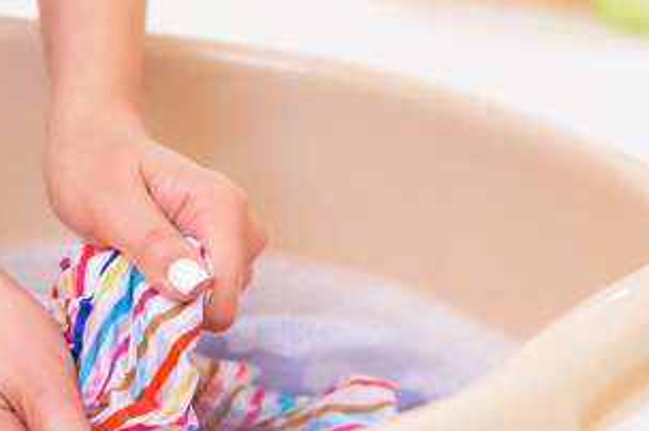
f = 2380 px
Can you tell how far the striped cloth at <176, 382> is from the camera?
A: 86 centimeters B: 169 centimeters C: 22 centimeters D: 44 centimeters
A: 86 centimeters
